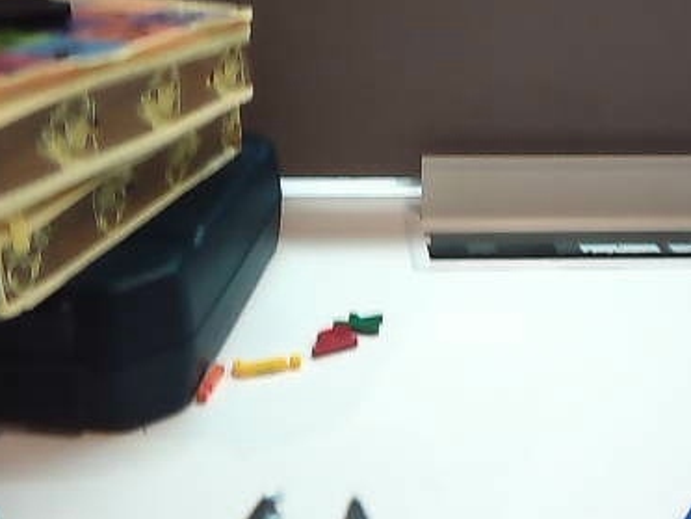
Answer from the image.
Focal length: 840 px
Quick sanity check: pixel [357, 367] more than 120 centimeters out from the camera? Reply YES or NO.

NO.

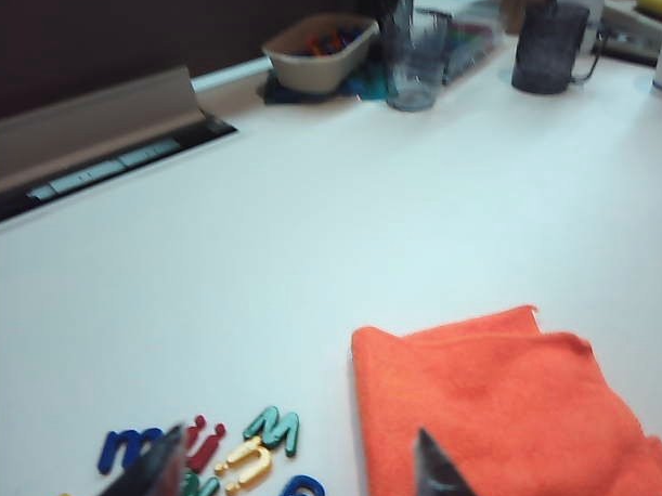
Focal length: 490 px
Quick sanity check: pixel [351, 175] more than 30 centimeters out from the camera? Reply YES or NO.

YES.

